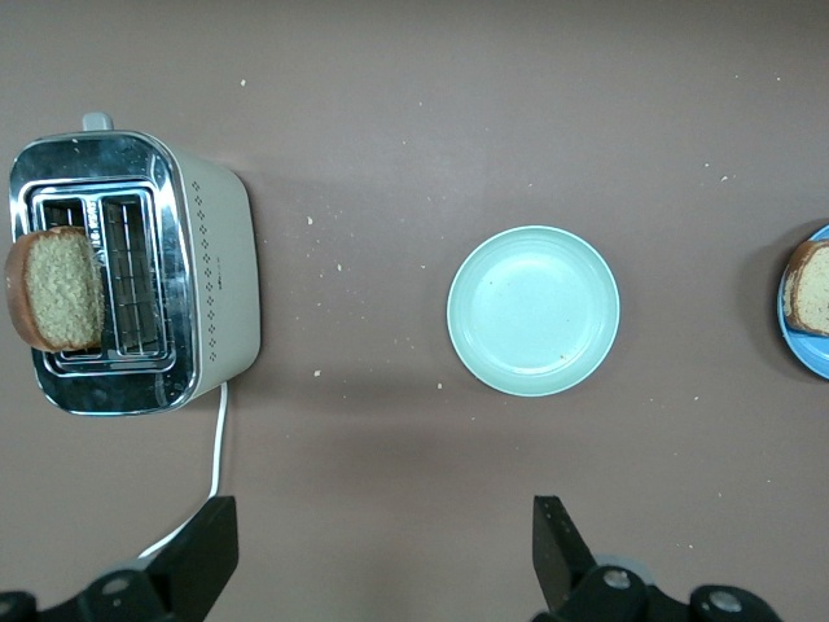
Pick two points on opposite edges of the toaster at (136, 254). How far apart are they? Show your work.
Real size ~ 24.3 cm
Edges: (117, 131), (161, 411)
Size in the image = sqrt((161 - 117)**2 + (411 - 131)**2) = 283 px
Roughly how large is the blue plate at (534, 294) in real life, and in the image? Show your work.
Real size ~ 19.7 cm
Edges: (447, 311), (618, 311)
Size in the image = 618 - 447 = 171 px
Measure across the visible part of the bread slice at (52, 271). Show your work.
Real size ~ 10.1 cm
Edges: (48, 229), (60, 350)
Size in the image = sqrt((60 - 48)**2 + (350 - 229)**2) = 122 px
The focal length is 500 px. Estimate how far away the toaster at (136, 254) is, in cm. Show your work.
Depth = focal length * real size / size in the image = 500 * 24.3 / 283 = 42.9 cm
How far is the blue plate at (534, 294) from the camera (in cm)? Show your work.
Depth = focal length * real size / size in the image = 500 * 19.7 / 171 = 57.6 cm
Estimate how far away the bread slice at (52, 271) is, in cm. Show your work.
Depth = focal length * real size / size in the image = 500 * 10.1 / 122 = 41.4 cm
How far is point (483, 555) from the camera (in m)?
0.639
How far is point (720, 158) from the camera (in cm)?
57.4
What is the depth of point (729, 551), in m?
0.627
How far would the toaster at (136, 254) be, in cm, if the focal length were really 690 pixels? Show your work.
Depth = focal length * real size / size in the image = 690 * 24.3 / 283 = 59.2 cm
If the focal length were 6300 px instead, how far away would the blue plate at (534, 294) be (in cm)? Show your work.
Depth = focal length * real size / size in the image = 6300 * 19.7 / 171 = 725.8 cm
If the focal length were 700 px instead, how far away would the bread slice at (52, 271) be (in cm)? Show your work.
Depth = focal length * real size / size in the image = 700 * 10.1 / 122 = 58.0 cm
